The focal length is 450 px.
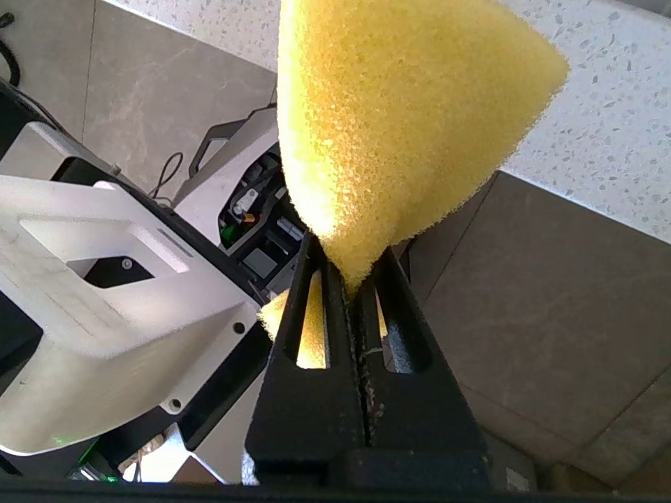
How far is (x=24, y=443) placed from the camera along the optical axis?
0.581 feet

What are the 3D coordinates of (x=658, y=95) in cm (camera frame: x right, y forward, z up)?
(17.0, 25.1, 8.3)

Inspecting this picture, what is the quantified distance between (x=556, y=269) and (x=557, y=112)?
0.956 m

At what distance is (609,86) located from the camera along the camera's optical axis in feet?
0.839

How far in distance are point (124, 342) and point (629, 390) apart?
1307mm

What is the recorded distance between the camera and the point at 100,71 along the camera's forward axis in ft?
4.349

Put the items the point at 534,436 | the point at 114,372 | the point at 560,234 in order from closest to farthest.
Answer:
the point at 114,372, the point at 560,234, the point at 534,436

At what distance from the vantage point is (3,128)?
397 millimetres

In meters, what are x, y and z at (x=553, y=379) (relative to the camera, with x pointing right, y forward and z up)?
(0.561, 1.212, -0.332)

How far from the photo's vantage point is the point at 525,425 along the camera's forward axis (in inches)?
50.24

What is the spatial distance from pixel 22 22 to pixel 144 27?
17.83 inches

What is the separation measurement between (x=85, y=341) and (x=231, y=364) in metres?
0.234

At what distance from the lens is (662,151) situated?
0.848 ft

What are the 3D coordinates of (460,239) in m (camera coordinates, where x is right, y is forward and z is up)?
(0.310, 1.154, 0.031)

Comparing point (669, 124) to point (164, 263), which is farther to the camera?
point (164, 263)

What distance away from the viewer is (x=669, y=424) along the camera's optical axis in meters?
1.170

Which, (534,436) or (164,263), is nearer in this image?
(164,263)

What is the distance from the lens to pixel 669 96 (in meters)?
0.251

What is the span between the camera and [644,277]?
42.47 inches

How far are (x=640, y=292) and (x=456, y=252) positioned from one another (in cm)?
41.5

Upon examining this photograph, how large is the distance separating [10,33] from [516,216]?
1.612m

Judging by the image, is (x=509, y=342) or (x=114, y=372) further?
(x=509, y=342)

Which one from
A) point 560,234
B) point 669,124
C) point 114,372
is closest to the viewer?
point 114,372
